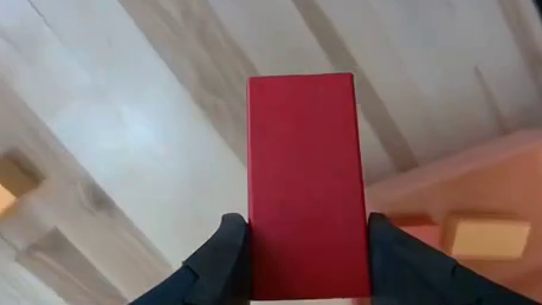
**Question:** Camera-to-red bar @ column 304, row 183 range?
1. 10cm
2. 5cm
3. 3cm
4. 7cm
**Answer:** 1

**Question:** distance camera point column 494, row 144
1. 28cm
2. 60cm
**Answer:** 1

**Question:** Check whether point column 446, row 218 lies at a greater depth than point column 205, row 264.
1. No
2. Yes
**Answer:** 2

